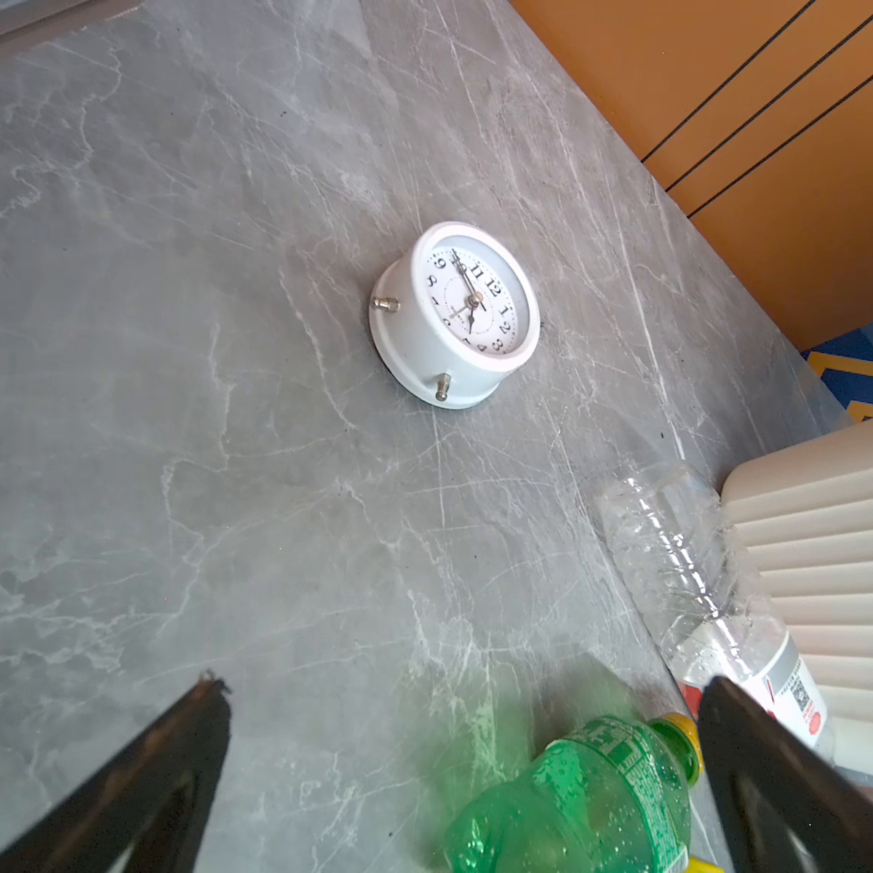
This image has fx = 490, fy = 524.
Suppose the white alarm clock gets packed so it sits right over the green bottle near x=592, y=810. In the photo, does the white alarm clock move right or left?
Answer:
right
Viewing this photo on a small screen that starts at the top and scrolls down, which of the white alarm clock or the green bottle near x=592, y=810 comes into view last?
Answer:
the green bottle
If this photo were mirrored horizontally, would the green bottle near x=592, y=810 appear to the right or left of the white alarm clock?
Answer:
left
Which of the white alarm clock or the green bottle near x=592, y=810 leaves more empty space between itself and the bottom of the image?
Answer:
the white alarm clock
